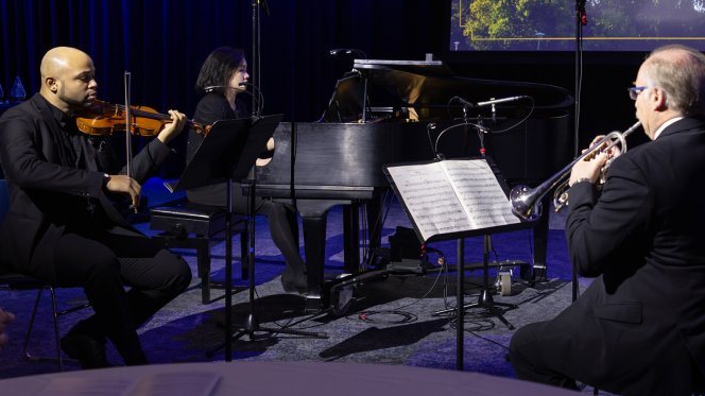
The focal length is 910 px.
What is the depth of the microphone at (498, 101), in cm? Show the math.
Edges: (476, 103), (526, 98)
Physical size across the line of sight ≈ 25.4 cm
Size in pixels = √((526 - 476)² + (103 - 98)²) = 50 px
Distance from the camera = focal length × physical size / size in pixels = 910 × 25.4 / 50 = 462.3 cm
